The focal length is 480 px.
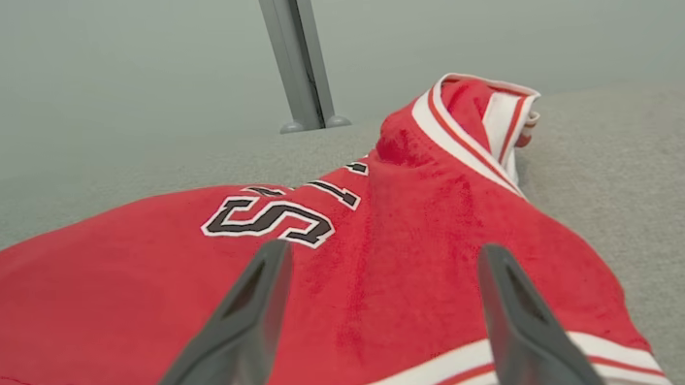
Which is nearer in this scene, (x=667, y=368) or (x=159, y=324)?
(x=667, y=368)

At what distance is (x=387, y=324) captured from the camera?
18.8 centimetres

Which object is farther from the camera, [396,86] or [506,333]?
[396,86]

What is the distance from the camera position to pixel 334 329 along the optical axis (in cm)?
19.6

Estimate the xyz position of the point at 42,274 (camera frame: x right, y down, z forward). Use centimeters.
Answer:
(-14.7, 4.1, 24.4)

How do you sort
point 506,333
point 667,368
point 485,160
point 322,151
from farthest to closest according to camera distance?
point 322,151 > point 485,160 > point 667,368 > point 506,333

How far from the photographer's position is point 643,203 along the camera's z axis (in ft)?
0.81

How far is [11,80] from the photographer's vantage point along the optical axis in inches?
28.65

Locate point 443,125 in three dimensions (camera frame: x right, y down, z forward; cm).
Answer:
(5.2, -3.4, 24.2)

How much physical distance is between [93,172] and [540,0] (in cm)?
54.5

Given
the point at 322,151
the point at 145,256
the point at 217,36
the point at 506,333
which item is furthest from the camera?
the point at 217,36

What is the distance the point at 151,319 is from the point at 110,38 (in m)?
0.58

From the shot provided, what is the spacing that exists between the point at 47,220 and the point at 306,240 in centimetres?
23.6

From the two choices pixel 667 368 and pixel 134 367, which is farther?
pixel 134 367

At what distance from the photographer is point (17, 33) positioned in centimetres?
69.0

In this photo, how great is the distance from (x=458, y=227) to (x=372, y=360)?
6.8cm

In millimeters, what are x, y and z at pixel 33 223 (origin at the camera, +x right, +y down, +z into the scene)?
(-223, 23, 363)

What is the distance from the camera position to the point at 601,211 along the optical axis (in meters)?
0.25

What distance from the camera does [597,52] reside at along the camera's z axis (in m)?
0.62

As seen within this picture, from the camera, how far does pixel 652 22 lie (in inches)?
23.44

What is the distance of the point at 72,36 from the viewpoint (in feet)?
2.25

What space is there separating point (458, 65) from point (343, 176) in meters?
0.44

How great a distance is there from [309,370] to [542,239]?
107 mm
